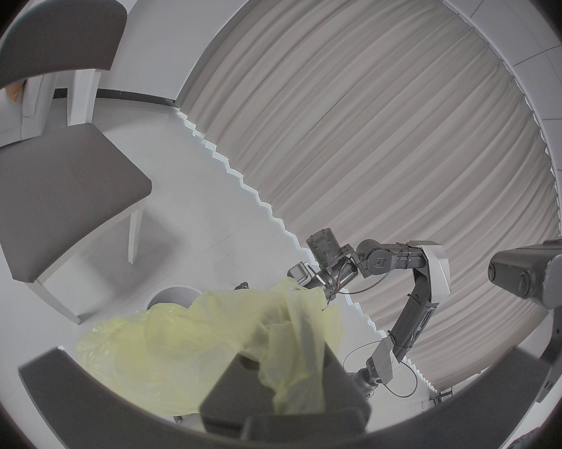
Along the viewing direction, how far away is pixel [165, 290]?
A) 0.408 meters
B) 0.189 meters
A
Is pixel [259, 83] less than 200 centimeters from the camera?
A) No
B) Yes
B
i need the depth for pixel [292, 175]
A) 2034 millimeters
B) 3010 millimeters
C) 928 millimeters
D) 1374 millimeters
D
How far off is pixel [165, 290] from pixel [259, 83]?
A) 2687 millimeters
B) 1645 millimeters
B
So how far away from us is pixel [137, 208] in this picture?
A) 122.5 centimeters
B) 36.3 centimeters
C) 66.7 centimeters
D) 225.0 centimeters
B
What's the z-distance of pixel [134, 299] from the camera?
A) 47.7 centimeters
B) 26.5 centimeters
A
